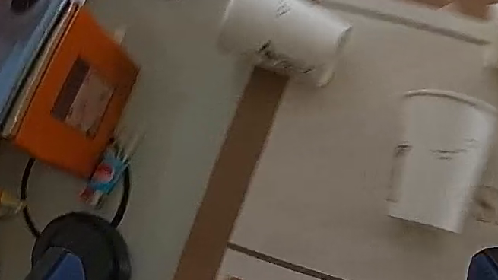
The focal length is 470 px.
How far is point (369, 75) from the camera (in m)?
0.39
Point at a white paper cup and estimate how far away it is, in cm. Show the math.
Location: (448, 128)
Endpoints: (421, 223), (454, 92)
Size in the image = sqrt((454 - 421)^2 + (223 - 92)^2) = 135 px
Real size ≈ 9.0 cm
Depth = focal length * real size / size in the image = 470 * 9.0 / 135 = 31.3 cm
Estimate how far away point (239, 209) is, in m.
0.36
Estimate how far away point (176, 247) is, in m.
0.36
